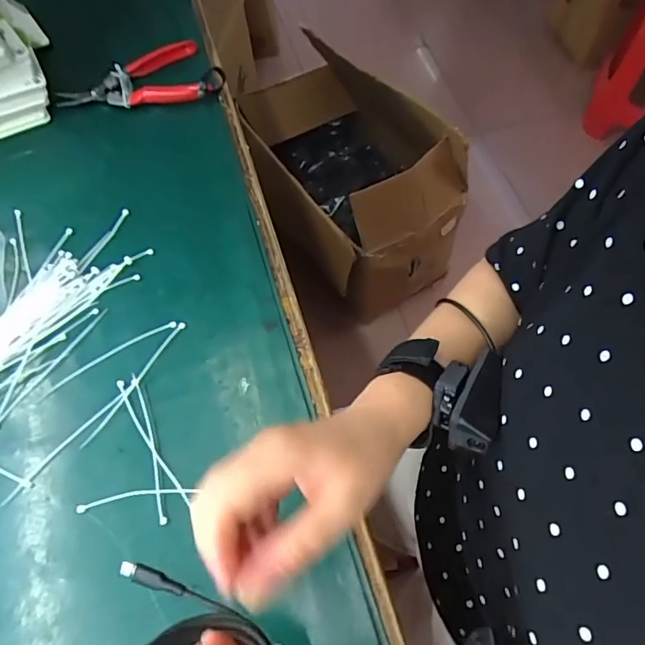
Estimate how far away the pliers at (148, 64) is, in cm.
54.3
